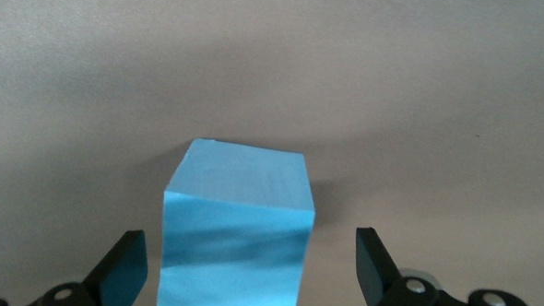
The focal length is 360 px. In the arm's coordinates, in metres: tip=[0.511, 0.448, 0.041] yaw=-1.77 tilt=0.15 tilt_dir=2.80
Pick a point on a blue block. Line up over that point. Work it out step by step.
Blue block: pixel (236, 247)
Where the gripper would land: (251, 235)
Error right in the image: about -0.005 m
Error up in the image: about 0.009 m, ignoring height (the point only appears below the landing spot because of the viewpoint)
Image right, in the arm's axes = (cos(yaw), sin(yaw)) = (cos(-1.77), sin(-1.77)) = (-0.198, -0.980)
Image up, in the arm's axes = (-sin(yaw), cos(yaw)) = (0.980, -0.198)
Move = error right * image right + error up * image up = -0.005 * (-0.198, -0.980) + 0.009 * (0.980, -0.198) = (0.010, 0.003) m
Target = tip + move = (0.511, 0.448) + (0.010, 0.003) = (0.521, 0.451) m
Length of the move = sqrt(0.010^2 + 0.003^2) = 0.010 m
Lined up already (within 0.02 m)? 0.010 < 0.02, so yes
